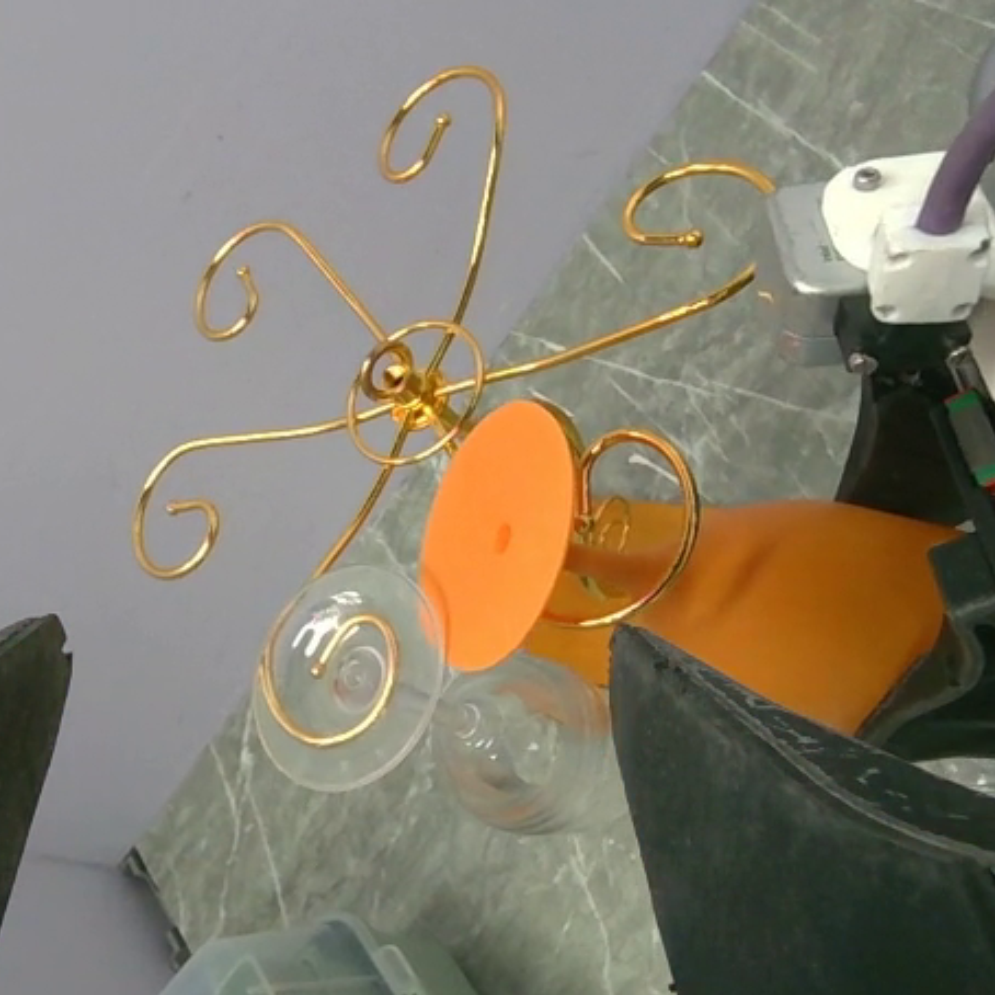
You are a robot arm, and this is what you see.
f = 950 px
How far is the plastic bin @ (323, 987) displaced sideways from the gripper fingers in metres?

Left: 0.018 meters.

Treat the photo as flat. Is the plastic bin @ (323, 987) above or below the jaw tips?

Below.

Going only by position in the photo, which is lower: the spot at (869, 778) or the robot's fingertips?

The spot at (869, 778).

